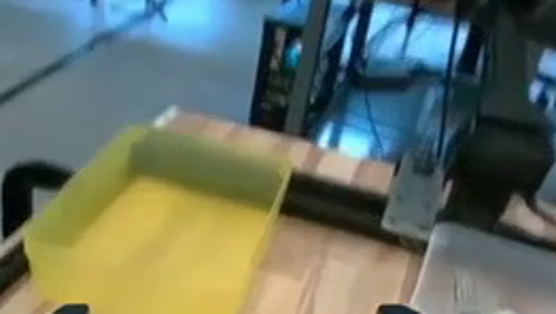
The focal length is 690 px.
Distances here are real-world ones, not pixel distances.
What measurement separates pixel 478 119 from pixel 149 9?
3.67m

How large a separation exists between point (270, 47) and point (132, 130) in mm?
1966

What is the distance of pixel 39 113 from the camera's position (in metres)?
2.69

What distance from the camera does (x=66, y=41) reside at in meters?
3.46

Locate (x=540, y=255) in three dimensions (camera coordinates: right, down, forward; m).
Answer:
(0.229, 0.089, 0.646)

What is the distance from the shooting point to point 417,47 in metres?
3.37

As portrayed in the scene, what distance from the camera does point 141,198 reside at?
2.381ft

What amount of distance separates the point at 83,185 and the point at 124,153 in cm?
10.1

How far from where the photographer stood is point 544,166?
0.66 metres

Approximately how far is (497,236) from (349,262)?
0.14 meters

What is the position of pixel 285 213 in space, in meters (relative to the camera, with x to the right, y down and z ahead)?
(0.006, 0.061, 0.748)

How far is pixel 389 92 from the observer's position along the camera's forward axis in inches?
120.64

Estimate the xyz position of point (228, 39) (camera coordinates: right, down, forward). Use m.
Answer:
(-0.284, -0.634, 3.802)

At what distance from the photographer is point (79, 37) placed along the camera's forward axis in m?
3.52

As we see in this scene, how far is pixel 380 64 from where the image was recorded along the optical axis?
314.6 centimetres

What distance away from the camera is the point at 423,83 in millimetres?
3123

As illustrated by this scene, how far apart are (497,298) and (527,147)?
5.40 inches

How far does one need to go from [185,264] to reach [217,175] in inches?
5.53
